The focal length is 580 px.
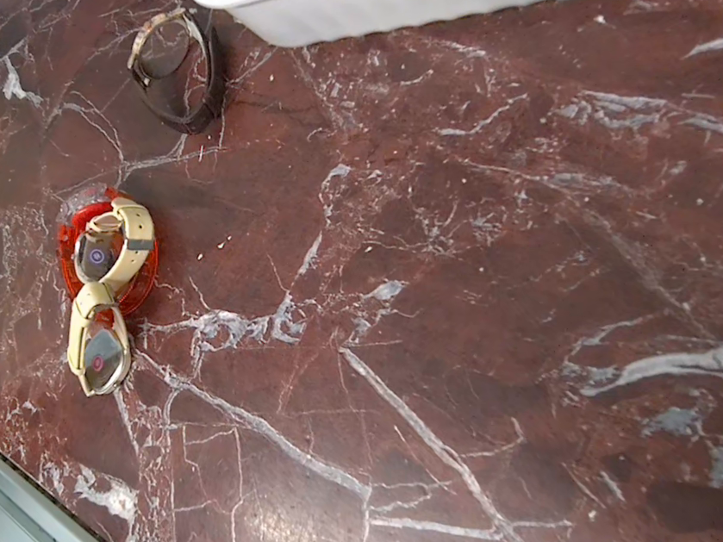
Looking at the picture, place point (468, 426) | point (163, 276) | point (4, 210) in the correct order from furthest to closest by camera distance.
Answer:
point (4, 210) > point (163, 276) > point (468, 426)

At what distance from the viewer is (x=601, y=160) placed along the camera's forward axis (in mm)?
249

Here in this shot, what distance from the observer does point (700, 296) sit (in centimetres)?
22.7

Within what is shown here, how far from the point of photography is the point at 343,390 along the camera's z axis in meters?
0.271

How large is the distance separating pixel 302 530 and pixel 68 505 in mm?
163

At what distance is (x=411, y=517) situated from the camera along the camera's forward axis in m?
0.247

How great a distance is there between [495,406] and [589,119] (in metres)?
0.112

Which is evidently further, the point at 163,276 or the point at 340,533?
the point at 163,276

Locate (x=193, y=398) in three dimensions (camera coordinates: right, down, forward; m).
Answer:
(-0.092, 0.065, 0.304)

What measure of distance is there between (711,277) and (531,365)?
6.4 cm

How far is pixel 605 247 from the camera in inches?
9.55

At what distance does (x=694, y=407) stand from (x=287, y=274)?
17.0cm

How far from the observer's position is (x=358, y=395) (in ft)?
0.878

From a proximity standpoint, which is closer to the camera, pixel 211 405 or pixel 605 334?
pixel 605 334

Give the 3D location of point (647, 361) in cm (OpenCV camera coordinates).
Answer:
(9.6, 3.0, 22.9)

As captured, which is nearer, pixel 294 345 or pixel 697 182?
pixel 697 182

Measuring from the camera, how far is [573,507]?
0.228 metres

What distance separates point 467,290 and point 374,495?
0.090 m

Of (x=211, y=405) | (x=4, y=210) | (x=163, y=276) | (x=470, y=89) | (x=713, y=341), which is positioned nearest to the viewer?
(x=713, y=341)

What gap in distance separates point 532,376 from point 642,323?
40mm

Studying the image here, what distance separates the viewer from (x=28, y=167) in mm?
415

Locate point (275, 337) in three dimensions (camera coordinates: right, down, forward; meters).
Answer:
(-0.045, 0.031, 0.291)

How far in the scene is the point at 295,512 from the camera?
0.267m
